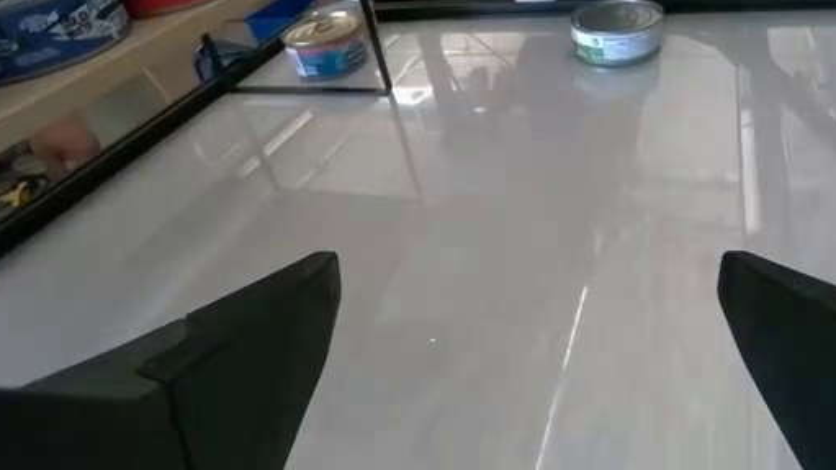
In gripper coordinates, the offset from the fingertips to the blue-sided tin at (41, 18) is 0.219m left, 0.043m up and 0.160m forward.
